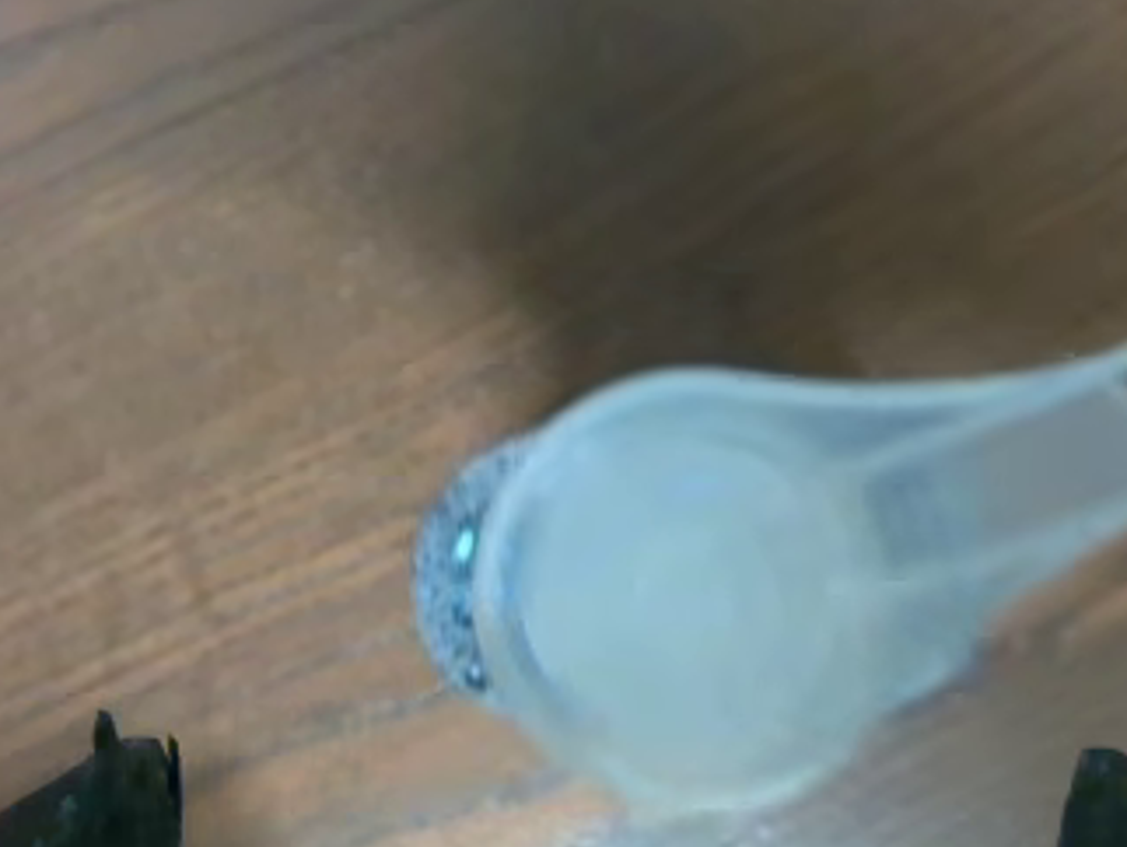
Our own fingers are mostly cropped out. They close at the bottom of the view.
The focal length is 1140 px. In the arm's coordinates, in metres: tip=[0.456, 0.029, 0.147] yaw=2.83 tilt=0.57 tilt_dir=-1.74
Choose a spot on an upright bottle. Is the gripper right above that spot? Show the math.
Upright bottle: at (733, 586)
Spot straight below the gripper: (686, 679)
Gap right in the image: about 0.010 m
Gap up in the image: about 0.020 m
Image right, in the arm's axes = (cos(yaw), sin(yaw)) = (cos(2.83), sin(2.83)) = (-0.952, 0.307)
Image up, in the arm's axes = (-sin(yaw), cos(yaw)) = (-0.307, -0.952)
Move = gap right * image right + gap up * image up = 0.010 * (-0.952, 0.307) + 0.020 * (-0.307, -0.952) = (-0.016, -0.016) m
Goal = tip + move = (0.456, 0.029) + (-0.016, -0.016) = (0.440, 0.013) m
Distance to move = sqrt((-0.016)^2 + (-0.016)^2) = 0.023 m
Lined up (within 0.02 m)? 0.023 >= 0.02, so no
